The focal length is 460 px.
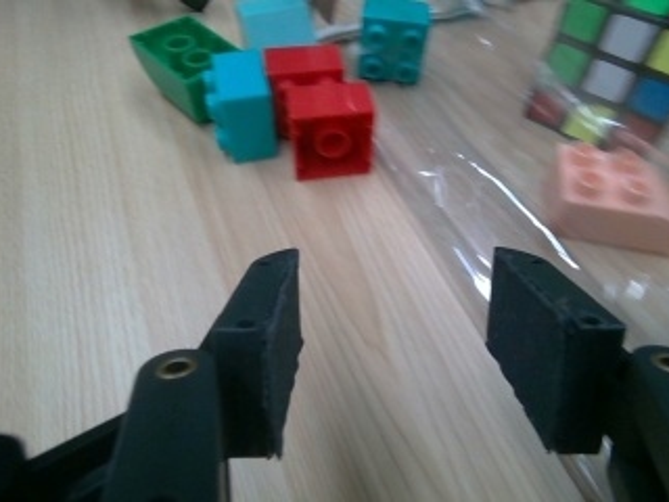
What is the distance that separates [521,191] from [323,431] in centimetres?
12.3

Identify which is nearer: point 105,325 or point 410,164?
point 105,325

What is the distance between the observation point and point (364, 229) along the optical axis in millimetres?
173

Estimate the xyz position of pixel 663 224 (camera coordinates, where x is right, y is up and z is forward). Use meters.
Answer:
(0.118, 0.009, 0.156)

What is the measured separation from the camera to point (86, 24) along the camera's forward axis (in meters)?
0.258

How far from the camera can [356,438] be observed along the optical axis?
0.129m

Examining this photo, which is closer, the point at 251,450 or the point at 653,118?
the point at 251,450

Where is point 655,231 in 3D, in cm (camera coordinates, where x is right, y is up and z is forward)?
(11.6, 0.7, 15.8)

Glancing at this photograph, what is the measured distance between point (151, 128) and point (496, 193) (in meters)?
0.153

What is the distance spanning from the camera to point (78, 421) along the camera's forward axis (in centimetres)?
13.3

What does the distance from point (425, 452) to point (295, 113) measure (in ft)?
0.390

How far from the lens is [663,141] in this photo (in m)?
0.200

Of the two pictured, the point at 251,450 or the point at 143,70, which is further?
the point at 143,70

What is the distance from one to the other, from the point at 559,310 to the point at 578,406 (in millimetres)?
16

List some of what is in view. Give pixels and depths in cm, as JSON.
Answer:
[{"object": "pink brick", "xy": [609, 193], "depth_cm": 15.6}, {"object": "cube", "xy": [636, 63], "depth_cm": 16.6}, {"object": "red brick", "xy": [327, 103], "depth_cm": 16.7}]

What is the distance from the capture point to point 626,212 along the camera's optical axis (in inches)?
6.05

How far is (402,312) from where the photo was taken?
5.99 inches

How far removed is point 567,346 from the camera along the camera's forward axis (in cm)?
6.8
